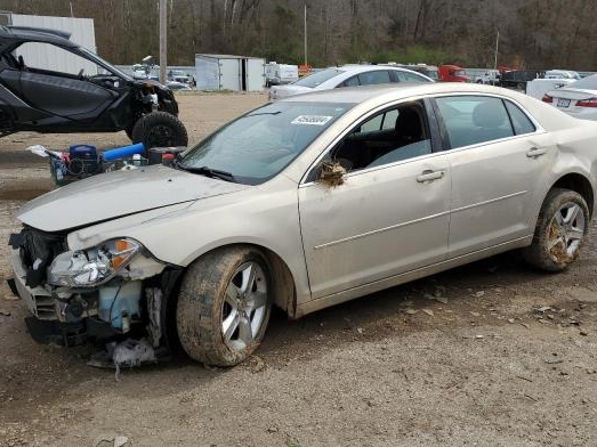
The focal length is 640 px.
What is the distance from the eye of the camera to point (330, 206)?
3.73 m

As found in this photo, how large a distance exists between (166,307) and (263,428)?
82 cm

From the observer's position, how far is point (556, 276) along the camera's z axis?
16.8ft

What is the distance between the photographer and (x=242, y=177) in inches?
152

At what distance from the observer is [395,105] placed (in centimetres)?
429

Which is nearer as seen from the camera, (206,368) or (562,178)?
(206,368)

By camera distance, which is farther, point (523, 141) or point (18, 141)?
point (18, 141)

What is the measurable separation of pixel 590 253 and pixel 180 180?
3.88m

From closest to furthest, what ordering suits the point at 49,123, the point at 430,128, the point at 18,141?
the point at 430,128 → the point at 49,123 → the point at 18,141

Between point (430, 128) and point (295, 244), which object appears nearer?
point (295, 244)

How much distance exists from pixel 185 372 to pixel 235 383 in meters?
0.31

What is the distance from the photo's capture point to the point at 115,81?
10403mm

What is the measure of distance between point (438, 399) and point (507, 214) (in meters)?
1.84

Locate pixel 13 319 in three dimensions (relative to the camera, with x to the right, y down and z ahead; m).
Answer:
(-1.86, 0.63, 4.17)

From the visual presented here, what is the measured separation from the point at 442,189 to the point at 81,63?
2805 cm

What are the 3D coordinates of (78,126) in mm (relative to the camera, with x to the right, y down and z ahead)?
(-3415, -1512, 9986)

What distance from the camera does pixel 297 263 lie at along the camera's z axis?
3.64m

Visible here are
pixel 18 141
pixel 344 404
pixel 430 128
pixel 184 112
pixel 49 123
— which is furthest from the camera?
pixel 184 112

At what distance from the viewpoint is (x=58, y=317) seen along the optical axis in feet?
10.7

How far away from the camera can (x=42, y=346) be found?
12.5 ft

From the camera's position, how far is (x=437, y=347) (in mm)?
3857

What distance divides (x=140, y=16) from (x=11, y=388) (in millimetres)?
76220

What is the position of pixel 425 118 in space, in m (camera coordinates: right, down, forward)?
(0.87, -0.72, 4.39)
